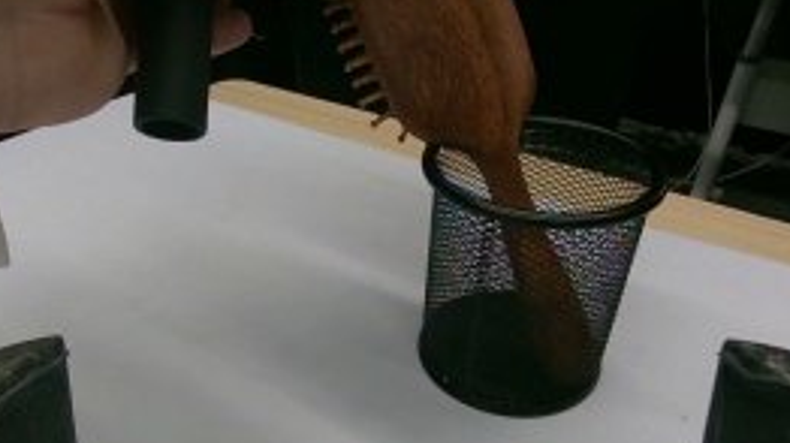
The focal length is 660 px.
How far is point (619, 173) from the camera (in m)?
0.262
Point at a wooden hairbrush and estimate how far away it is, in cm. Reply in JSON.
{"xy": [429, 25], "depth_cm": 23.8}
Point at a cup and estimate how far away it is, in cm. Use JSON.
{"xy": [526, 266], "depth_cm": 23.2}
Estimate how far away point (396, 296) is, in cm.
34.6
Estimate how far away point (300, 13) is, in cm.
144.7
